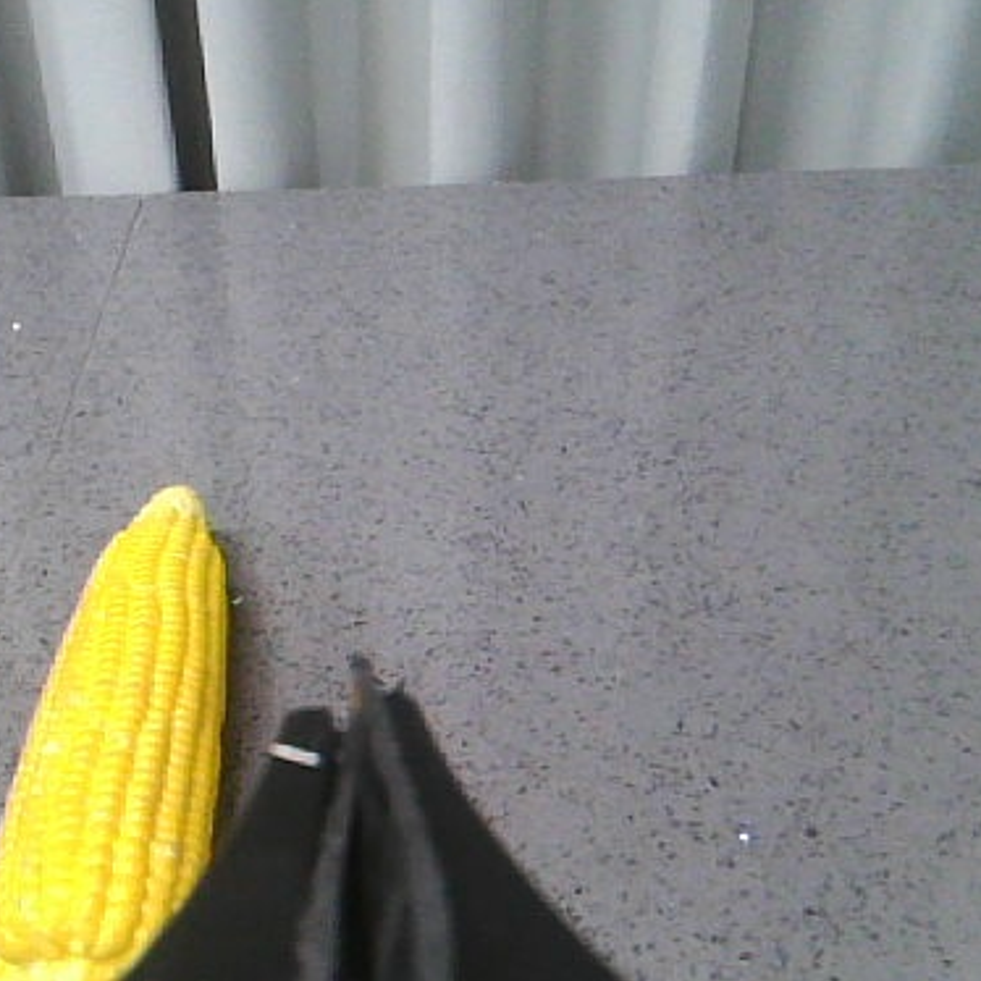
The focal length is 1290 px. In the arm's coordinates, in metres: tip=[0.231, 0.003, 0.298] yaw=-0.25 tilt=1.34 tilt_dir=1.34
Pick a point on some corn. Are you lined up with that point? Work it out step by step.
Corn: pixel (106, 835)
Where the gripper would land, going straight down: below the image
Error right in the image: about -0.067 m
Error up in the image: about 0.114 m
Image right, in the arm's axes = (cos(yaw), sin(yaw)) = (cos(-0.25), sin(-0.25)) = (0.969, -0.247)
Image up, in the arm's axes = (-sin(yaw), cos(yaw)) = (0.247, 0.969)
Move = error right * image right + error up * image up = -0.067 * (0.969, -0.247) + 0.114 * (0.247, 0.969) = (-0.037, 0.127) m
Goal = tip + move = (0.231, 0.003) + (-0.037, 0.127) = (0.194, 0.130) m
Distance to move = sqrt((-0.037)^2 + 0.127^2) = 0.132 m
Lined up (within 0.02 m)? 0.132 >= 0.02, so no
